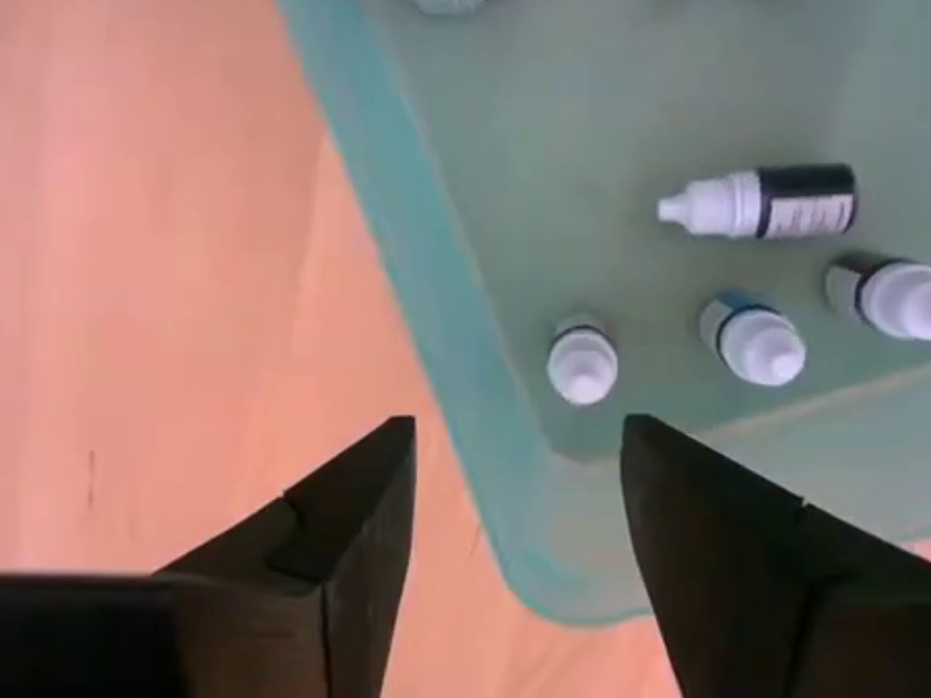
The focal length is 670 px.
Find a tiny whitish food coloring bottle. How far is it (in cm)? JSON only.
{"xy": [894, 294], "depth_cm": 15.3}
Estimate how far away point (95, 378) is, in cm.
22.9
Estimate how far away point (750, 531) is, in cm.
6.7
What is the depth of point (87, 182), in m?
0.215
